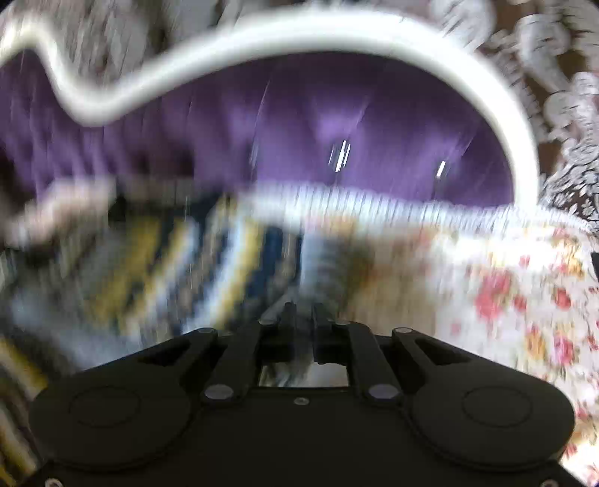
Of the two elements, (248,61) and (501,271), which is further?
(248,61)

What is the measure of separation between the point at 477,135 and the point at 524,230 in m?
0.098

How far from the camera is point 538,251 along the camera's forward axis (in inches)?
7.14

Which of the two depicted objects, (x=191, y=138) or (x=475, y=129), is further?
(x=191, y=138)

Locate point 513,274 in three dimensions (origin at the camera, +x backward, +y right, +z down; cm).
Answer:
(-17.3, 16.7, 2.2)

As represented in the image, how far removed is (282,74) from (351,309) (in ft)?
0.685

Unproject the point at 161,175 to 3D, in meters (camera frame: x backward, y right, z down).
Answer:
(-0.330, -0.187, -0.094)

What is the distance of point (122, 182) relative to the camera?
0.339 metres

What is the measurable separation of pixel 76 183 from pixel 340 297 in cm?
56.7

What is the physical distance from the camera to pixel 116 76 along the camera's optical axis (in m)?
0.360

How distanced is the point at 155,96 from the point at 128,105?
75 millimetres

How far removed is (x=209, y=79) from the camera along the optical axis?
9.76 inches

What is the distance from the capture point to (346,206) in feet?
0.785

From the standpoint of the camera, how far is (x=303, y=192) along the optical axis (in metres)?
0.255

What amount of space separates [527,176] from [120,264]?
1.309 ft

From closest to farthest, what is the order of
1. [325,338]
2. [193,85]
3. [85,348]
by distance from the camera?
1. [325,338]
2. [85,348]
3. [193,85]

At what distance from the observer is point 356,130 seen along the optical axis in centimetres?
22.4

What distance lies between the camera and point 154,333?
0.158 metres

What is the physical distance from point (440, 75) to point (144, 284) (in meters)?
0.300

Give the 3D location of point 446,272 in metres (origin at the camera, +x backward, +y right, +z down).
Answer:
(-0.186, 0.106, 0.019)

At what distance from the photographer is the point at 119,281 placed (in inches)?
7.69

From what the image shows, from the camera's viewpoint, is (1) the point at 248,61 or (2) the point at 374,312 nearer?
(2) the point at 374,312

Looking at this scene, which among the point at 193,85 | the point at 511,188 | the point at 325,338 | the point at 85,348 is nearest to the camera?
the point at 325,338
